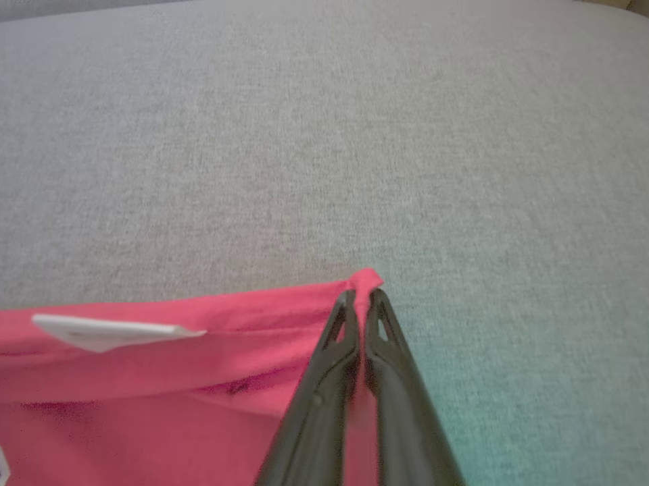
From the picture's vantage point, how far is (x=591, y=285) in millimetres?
151

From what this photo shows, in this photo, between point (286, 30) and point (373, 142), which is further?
point (286, 30)

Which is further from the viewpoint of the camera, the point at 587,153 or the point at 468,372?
the point at 587,153

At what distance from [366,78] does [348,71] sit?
0.048 ft

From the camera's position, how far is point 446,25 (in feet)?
0.89

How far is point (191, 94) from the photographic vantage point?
0.22m

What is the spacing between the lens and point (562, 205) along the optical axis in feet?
0.57

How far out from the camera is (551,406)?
5.02 inches

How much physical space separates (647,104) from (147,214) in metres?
0.34

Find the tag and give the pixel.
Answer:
(105,331)

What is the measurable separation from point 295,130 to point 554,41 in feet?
0.79

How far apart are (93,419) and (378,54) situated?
0.27 m

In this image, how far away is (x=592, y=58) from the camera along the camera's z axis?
249mm

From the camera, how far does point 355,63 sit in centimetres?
24.3

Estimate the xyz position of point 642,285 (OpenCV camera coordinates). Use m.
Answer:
(0.156, 0.021, 0.149)

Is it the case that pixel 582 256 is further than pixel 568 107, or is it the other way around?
pixel 568 107

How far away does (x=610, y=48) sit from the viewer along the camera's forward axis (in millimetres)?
257

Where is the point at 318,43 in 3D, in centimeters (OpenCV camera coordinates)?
(-0.4, -15.3, 25.9)
